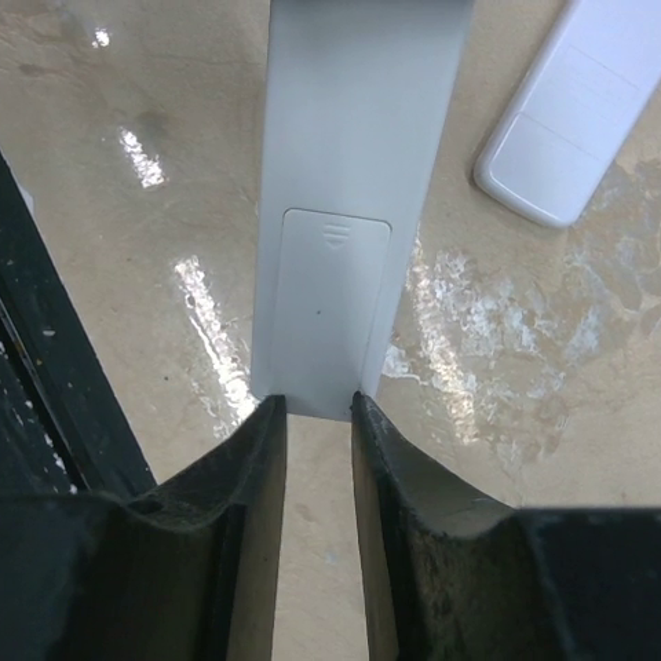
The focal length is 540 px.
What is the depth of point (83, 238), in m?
0.26
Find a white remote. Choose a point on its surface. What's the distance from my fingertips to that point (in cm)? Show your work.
Where the fingertips would meet: at (318, 404), depth ≈ 14.9 cm
White remote: at (605, 58), depth ≈ 23.5 cm
Forward = object depth − fingertip depth = 23.5 − 14.9 = 8.6 cm
Right of the fingertips ≈ 12.5 cm
Down from the fingertips ≈ -14.1 cm
Straight-line distance = √(forward² + right² + down²) = √(8.6² + 12.5² + (-14.1)²) = 20.7 cm
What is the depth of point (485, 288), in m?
0.27
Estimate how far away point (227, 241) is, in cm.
26.5
